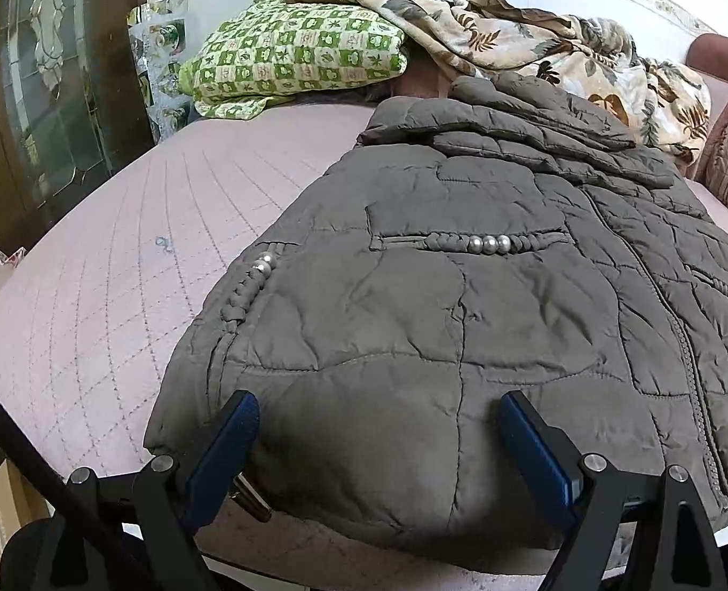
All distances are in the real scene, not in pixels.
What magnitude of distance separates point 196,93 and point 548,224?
76.6 centimetres

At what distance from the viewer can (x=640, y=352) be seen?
11.6 cm

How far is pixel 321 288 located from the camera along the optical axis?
154mm

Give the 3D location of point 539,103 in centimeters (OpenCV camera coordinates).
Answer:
(22.9, -25.8, 33.7)

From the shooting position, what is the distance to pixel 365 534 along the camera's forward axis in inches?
3.68

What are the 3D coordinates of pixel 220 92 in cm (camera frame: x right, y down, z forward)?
(-32.6, -45.5, 58.5)

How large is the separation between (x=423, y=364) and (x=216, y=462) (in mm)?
81

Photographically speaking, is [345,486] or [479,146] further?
[479,146]

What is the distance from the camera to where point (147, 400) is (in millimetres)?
147

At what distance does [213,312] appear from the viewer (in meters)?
0.145

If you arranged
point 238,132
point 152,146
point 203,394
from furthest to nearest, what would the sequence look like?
point 152,146 → point 238,132 → point 203,394

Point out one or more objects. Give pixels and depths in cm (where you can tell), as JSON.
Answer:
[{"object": "grey-brown quilted puffer jacket", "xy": [462, 288], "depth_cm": 15.6}, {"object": "floral leaf-print blanket", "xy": [515, 33]}, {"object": "pink quilted bed", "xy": [114, 278], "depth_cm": 22.2}, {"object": "green checked quilt", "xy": [296, 54], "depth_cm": 50.8}, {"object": "glass-fronted cabinet", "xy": [50, 106]}]

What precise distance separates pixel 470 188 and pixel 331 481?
23.0 cm

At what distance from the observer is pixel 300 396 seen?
0.369 feet

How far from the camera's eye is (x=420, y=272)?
0.165m

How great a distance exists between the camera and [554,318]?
137mm

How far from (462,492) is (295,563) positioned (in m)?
0.078

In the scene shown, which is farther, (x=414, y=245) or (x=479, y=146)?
(x=479, y=146)
